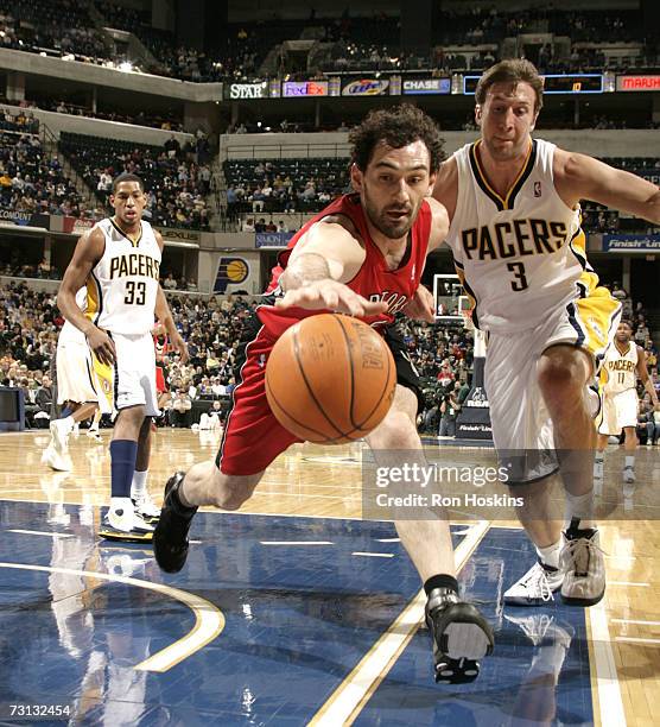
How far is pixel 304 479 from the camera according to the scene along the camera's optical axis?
902 centimetres

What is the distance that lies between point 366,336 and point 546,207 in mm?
1543

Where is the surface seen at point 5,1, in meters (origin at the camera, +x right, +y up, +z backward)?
(-12.43, 13.84, -32.09)

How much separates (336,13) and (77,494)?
33.4 m

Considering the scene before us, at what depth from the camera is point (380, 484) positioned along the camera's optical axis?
331 inches

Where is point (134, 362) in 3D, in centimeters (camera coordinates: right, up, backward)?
(-124, 0, -533)

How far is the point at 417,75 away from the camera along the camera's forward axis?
3147 cm

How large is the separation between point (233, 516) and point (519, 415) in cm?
283

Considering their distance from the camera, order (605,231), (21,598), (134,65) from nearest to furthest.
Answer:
(21,598) → (605,231) → (134,65)

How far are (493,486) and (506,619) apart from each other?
5.46 m

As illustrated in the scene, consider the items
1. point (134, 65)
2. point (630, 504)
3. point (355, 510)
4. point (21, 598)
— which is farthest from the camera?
point (134, 65)

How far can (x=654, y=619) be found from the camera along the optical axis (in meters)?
3.60

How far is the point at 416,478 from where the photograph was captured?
8.84 ft

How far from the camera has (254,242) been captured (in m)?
30.4

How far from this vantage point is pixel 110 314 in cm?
541

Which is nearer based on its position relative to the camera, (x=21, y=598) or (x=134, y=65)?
(x=21, y=598)

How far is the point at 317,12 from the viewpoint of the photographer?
36.5m

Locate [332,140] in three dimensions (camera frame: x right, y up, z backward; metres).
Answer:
(0.11, 8.44, -31.78)

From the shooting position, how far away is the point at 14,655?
2.82m

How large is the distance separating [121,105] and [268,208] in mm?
8645

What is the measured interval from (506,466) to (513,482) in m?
0.13

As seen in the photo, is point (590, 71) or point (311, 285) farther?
point (590, 71)
